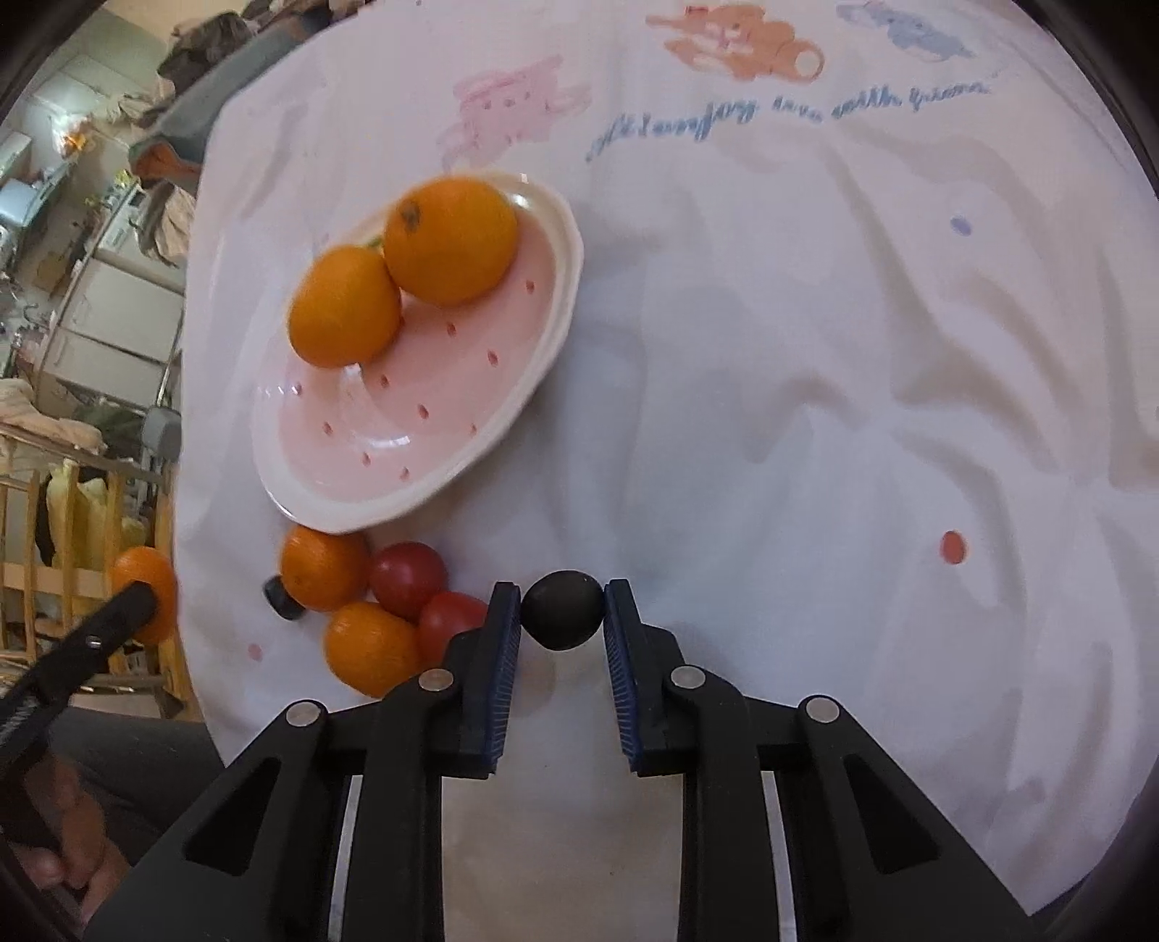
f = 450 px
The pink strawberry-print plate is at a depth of 8 in.
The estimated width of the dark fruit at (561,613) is 1 in.
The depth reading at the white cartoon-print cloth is 5 in.
